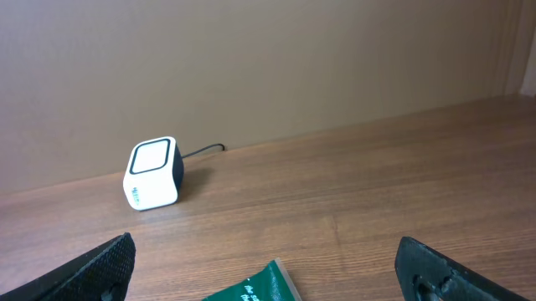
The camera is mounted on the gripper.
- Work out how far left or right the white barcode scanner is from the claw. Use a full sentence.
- For the fingers to line up with the white barcode scanner, the hand should shift 194 millimetres left.
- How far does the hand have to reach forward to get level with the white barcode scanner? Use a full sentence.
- Along where the gripper points, the separation between its tips and the white barcode scanner is 343 millimetres.
